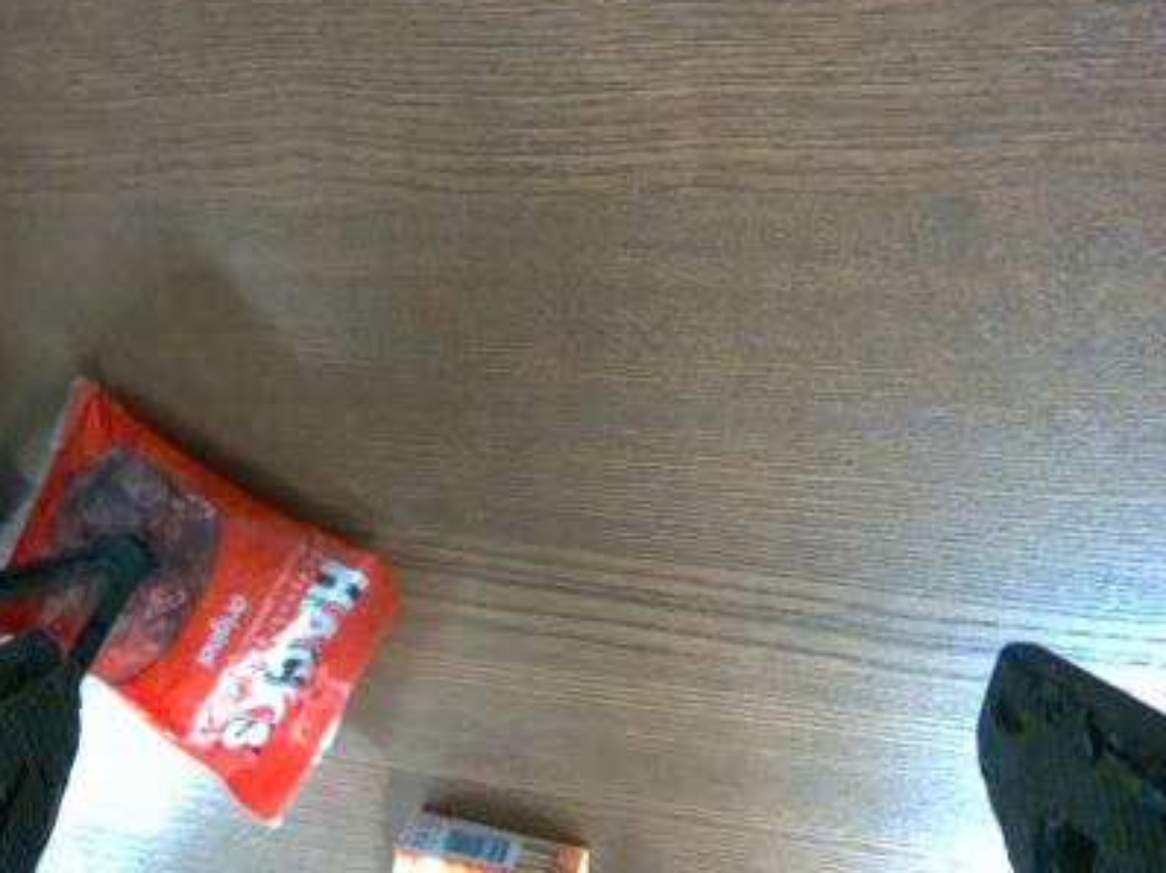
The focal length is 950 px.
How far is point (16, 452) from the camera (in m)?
0.42
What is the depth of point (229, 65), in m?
0.37
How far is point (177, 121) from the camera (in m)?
0.38
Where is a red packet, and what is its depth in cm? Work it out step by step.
Position in the image: (262, 604)
Edges: (124, 692), (245, 496)
Span in pixels = √((245 - 124)² + (692 - 496)²) = 230 px
Real span ≈ 8.7 cm
Depth = focal length · real span / span in pixels = 950 · 8.7 / 230 = 35.9 cm
